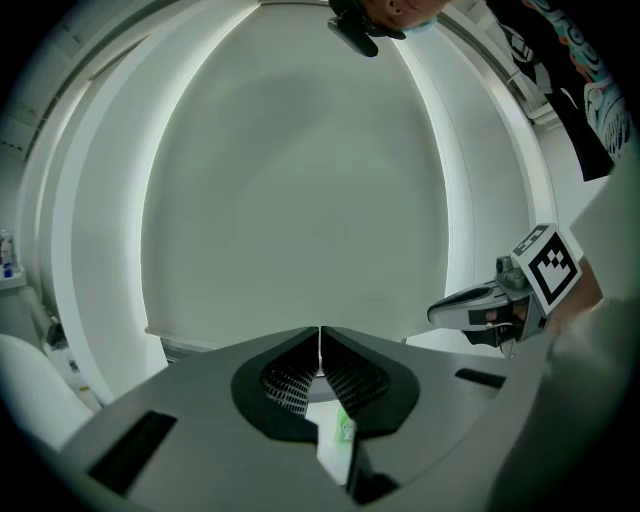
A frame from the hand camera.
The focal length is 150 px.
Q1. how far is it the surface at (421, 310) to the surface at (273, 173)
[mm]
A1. 469 mm

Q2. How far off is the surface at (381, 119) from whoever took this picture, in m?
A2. 0.29 m

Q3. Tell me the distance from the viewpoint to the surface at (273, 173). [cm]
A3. 27 cm

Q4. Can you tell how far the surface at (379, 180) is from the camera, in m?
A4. 0.30 m

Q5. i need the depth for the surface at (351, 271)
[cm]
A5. 30 cm

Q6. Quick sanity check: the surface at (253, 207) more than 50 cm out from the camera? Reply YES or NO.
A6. NO

